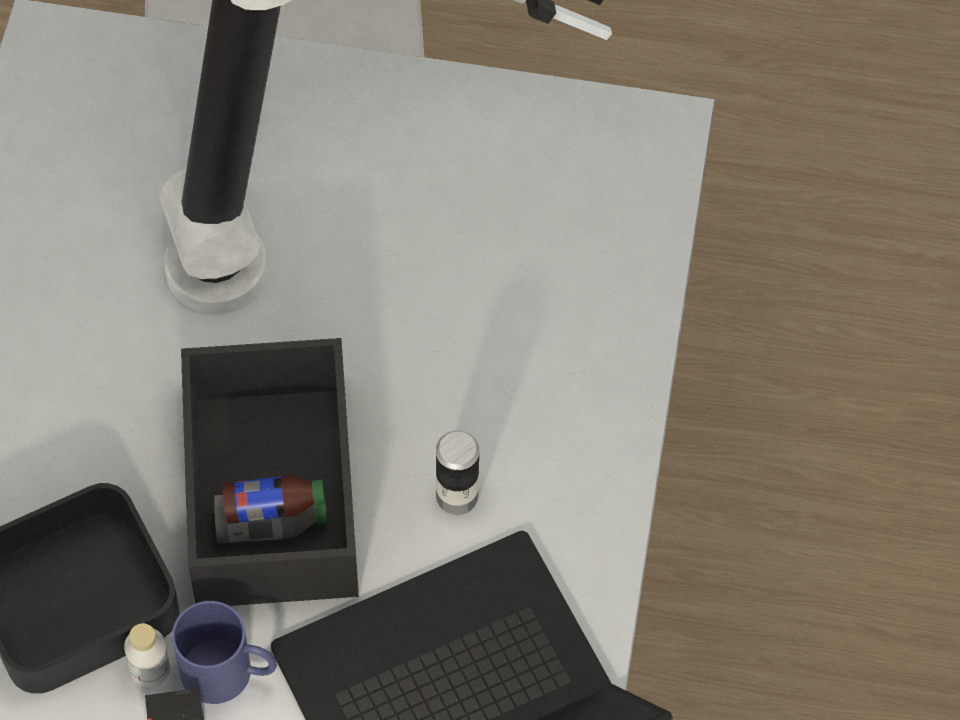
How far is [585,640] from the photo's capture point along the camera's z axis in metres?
3.266

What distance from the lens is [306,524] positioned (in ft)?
10.852

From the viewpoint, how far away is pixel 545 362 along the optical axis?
3.470m

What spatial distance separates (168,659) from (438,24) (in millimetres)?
1896

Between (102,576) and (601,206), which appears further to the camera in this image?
(601,206)

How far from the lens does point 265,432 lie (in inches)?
134.29

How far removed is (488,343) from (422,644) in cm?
43.7

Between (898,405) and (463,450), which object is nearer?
(463,450)

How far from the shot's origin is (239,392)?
134.84 inches

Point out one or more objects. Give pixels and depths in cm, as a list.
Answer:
- can (457, 472): 325.4 cm
- bottle (270, 498): 324.1 cm

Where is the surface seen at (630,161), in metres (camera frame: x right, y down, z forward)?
(0.203, -0.268, 3.625)

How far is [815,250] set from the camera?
4.612 meters

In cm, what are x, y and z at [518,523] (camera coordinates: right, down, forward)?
(4.8, 20.5, 335.6)

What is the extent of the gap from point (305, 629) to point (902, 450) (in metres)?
1.481

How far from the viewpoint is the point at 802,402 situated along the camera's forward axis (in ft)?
14.649

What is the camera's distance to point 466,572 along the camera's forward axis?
3.309 metres

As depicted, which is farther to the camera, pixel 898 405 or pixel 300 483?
pixel 898 405

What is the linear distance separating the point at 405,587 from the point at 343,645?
10.7 cm
